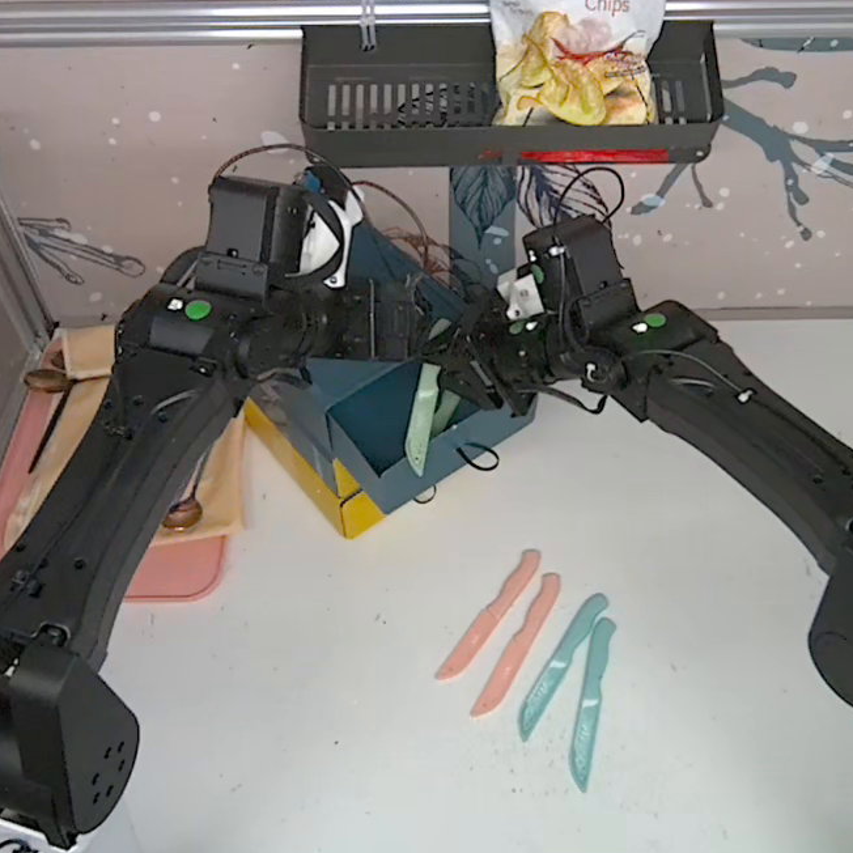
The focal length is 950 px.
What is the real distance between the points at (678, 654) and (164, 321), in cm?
61.6
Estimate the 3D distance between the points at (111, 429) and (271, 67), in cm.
62.7
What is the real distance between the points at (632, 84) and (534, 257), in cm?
26.2
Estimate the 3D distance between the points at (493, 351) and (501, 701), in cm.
34.8
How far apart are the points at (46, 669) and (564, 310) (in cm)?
43.6
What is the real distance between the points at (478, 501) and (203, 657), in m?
0.322
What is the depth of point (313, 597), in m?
0.978
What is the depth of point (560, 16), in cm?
84.5
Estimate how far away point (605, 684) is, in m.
0.920
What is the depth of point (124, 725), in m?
0.506
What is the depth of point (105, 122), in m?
1.076
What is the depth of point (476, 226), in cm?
119.6
